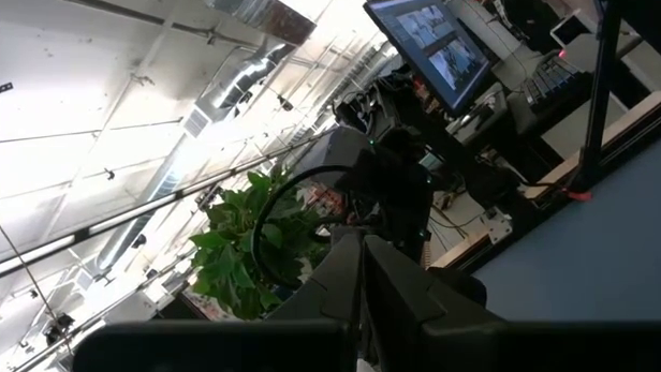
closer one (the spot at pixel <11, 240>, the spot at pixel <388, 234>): the spot at pixel <388, 234>
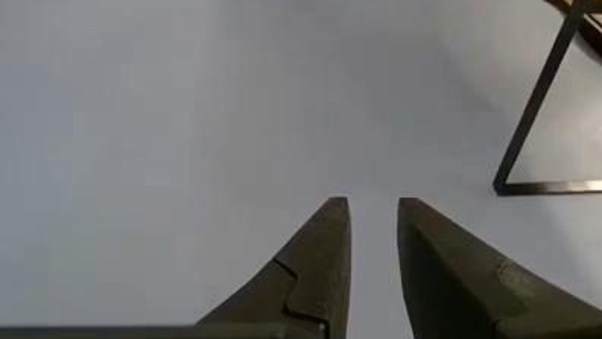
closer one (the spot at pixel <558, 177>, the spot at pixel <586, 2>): the spot at pixel <586, 2>
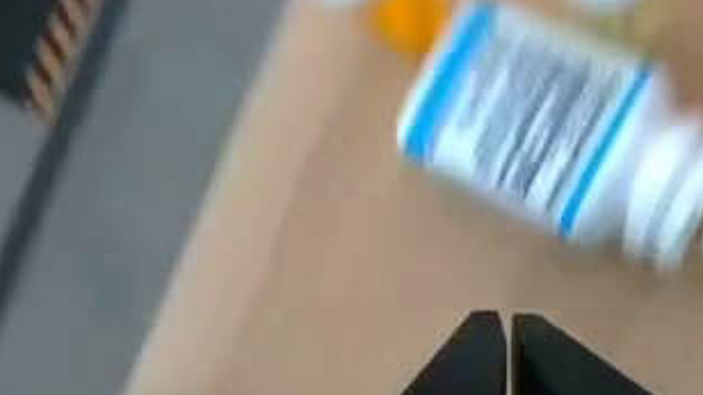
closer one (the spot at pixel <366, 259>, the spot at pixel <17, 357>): the spot at pixel <366, 259>
